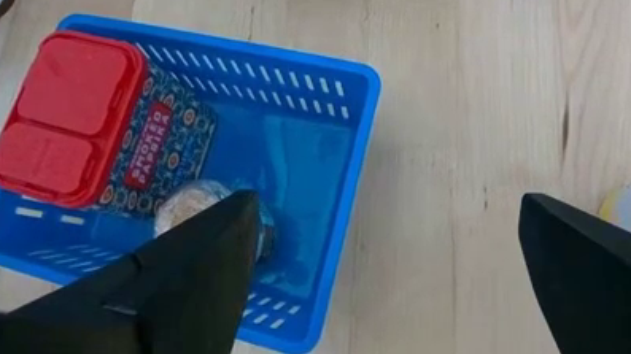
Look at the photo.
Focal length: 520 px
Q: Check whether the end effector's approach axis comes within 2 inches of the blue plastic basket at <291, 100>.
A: yes
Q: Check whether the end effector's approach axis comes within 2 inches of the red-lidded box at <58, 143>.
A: no
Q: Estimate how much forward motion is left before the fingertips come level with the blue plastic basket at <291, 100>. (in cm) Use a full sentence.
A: The approach-axis offset between the TCP and the blue plastic basket at <291, 100> is 14.2 centimeters.
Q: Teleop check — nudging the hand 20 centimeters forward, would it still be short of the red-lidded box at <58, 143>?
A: no
